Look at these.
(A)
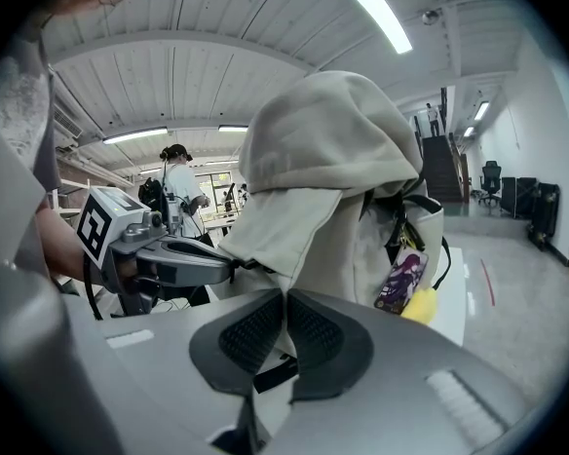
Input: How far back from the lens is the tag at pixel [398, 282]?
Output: ~0.150 m.
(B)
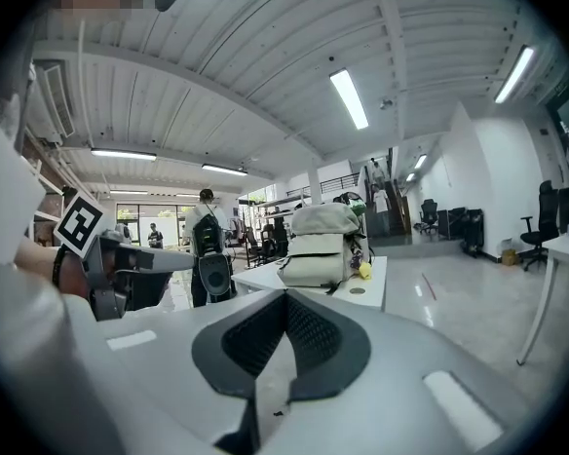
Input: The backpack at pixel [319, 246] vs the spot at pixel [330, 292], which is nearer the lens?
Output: The spot at pixel [330, 292].
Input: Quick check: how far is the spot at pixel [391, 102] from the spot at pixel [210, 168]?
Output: ~3.380 m.
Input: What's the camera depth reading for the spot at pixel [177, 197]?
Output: ~4.248 m.
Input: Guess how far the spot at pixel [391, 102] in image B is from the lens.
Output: ~1.266 m.
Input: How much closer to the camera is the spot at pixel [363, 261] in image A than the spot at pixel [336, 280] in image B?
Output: 0.354 m.
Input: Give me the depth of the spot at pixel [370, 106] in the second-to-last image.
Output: ~0.100 m.
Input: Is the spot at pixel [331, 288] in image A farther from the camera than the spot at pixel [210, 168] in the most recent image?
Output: No.
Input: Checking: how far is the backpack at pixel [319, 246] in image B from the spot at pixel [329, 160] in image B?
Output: ~3.629 m.
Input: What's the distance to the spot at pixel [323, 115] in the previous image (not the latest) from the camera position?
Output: ~0.113 m.
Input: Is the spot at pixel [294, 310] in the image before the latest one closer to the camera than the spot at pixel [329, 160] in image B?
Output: Yes.
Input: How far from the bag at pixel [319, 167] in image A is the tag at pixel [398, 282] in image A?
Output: ~0.170 m.
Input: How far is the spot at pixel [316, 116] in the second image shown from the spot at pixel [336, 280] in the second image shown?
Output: ~2.668 m.
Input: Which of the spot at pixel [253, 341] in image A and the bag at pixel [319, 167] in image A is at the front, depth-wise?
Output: The spot at pixel [253, 341] in image A.
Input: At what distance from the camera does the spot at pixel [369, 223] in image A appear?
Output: ~0.170 m.
